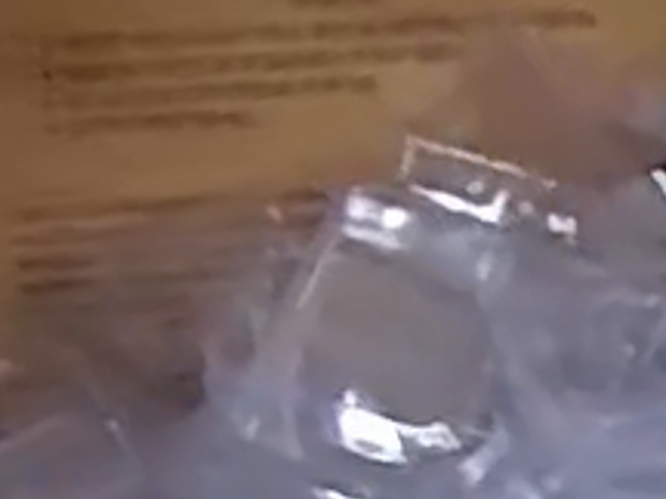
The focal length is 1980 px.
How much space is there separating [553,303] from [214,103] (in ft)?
0.516

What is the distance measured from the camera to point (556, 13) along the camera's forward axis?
2.428 feet

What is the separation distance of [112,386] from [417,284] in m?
0.116

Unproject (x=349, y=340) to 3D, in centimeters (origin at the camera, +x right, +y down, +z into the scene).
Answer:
(0.6, 3.0, 65.6)

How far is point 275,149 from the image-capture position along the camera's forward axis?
74.2 centimetres

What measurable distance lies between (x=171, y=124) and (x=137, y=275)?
0.061m

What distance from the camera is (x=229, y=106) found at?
0.729 m

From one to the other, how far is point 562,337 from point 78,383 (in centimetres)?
17.0

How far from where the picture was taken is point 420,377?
0.642 metres

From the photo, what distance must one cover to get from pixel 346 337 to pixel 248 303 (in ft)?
0.113

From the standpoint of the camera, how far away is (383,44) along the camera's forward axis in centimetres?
73.8

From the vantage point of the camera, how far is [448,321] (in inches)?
25.27

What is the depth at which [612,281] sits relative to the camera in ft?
2.117

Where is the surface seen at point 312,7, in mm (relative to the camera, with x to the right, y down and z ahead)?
(-7, -88, 714)

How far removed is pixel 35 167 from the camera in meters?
0.736

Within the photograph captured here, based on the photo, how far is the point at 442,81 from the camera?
75.2 cm

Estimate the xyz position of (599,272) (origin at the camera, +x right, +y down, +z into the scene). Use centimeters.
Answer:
(8.8, 0.8, 65.0)

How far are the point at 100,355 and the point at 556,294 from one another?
164 millimetres
